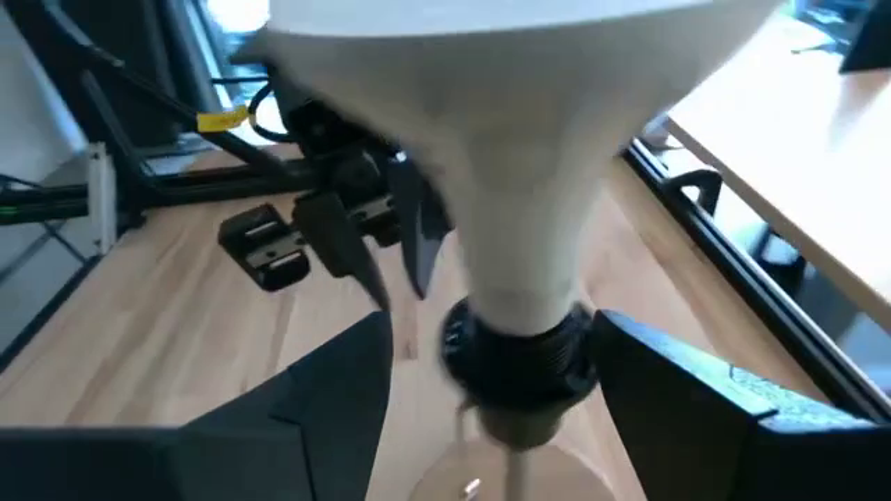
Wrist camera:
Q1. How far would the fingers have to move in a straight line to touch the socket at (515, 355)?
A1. The socket at (515, 355) is located 0.8 centimeters from the end effector's fingertips.

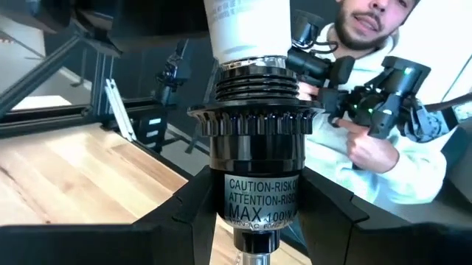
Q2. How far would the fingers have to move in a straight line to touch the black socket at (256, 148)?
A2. The black socket at (256, 148) is located 3.2 centimeters from the end effector's fingertips.

